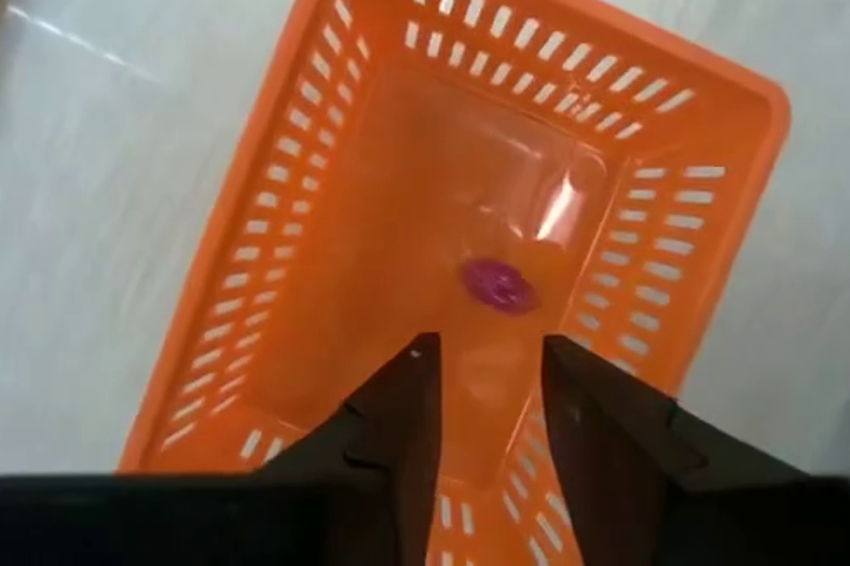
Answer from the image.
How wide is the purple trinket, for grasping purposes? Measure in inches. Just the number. 0.6
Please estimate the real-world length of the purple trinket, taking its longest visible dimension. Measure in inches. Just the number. 1.0
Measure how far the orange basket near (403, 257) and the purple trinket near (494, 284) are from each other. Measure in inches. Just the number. 1.2
